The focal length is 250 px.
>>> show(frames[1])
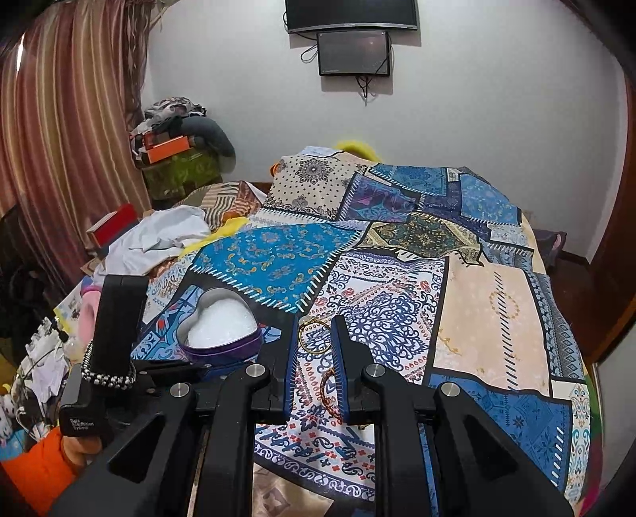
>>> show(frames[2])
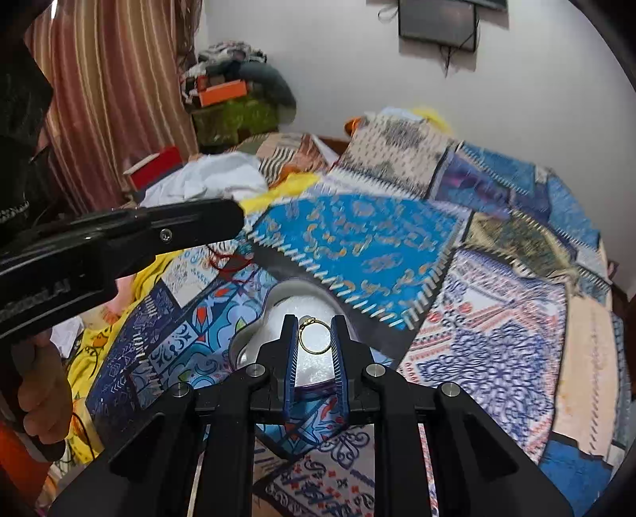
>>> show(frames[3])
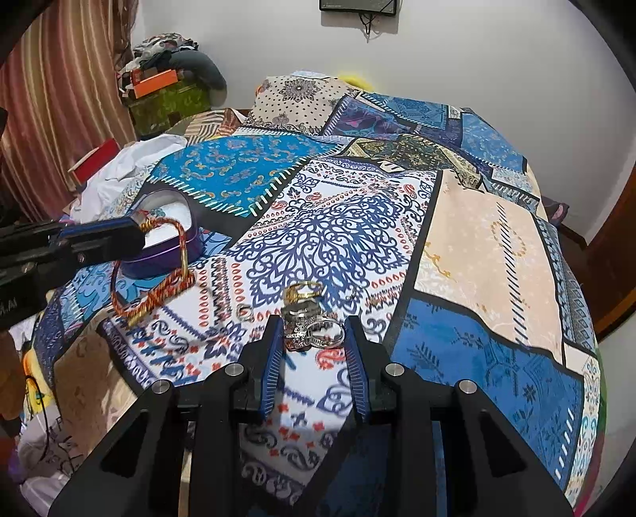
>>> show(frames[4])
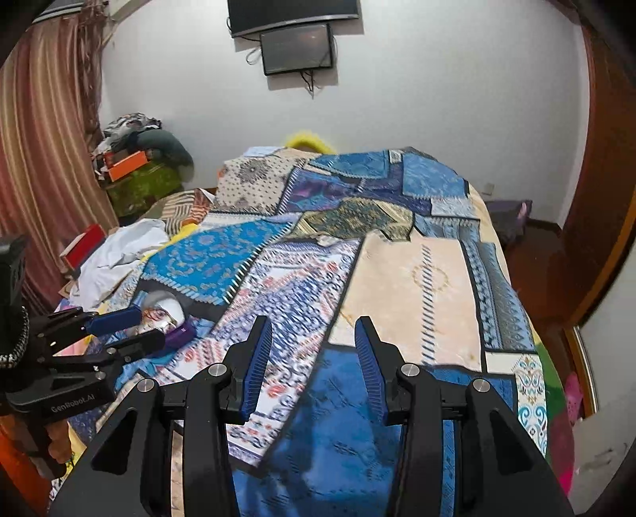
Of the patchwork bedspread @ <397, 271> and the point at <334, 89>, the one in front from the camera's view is the patchwork bedspread @ <397, 271>.
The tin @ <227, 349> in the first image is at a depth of 239 mm.
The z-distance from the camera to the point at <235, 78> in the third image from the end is 1105 mm.
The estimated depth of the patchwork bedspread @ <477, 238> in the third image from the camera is 198 mm.
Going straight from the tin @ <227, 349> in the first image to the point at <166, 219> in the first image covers 836 mm.
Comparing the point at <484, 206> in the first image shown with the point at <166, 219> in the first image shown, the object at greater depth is the point at <166, 219> in the first image shown.
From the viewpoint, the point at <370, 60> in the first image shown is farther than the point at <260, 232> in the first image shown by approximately 500 mm.
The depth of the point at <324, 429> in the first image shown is 155 mm.
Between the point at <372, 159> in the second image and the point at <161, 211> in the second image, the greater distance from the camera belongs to the point at <372, 159> in the second image.
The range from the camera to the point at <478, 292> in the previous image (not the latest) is 147 mm.
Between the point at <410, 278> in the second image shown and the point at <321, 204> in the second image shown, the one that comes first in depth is the point at <410, 278> in the second image shown.
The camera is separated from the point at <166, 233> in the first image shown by 774 mm.
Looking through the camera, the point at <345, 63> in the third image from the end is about 1070 mm away.
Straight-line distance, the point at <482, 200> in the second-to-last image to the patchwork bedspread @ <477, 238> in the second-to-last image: 92 mm.
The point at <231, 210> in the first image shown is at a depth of 1016 mm.
